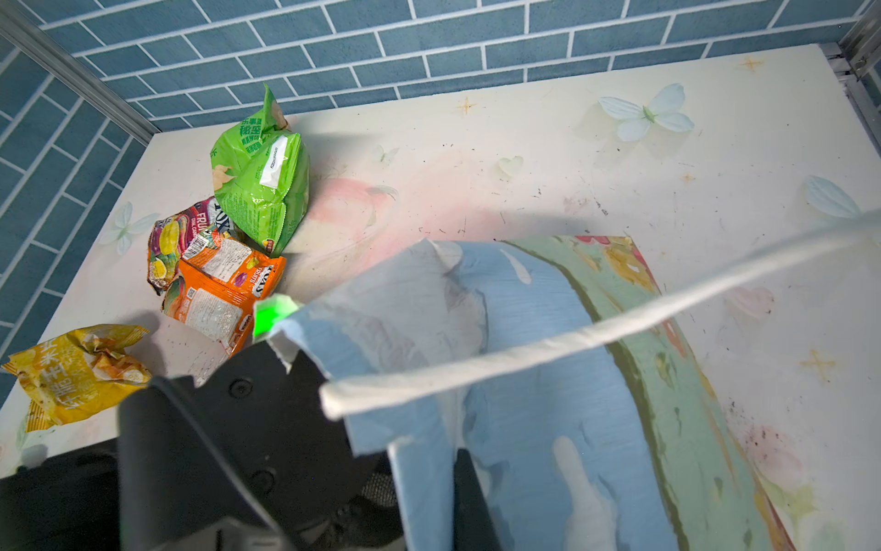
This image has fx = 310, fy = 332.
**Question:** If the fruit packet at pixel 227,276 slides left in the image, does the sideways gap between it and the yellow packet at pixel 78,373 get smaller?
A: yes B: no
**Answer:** A

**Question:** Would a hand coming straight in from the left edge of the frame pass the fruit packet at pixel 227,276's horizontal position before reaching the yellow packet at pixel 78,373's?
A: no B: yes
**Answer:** A

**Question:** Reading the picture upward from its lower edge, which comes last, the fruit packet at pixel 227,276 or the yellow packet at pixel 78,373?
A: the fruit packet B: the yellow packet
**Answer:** A

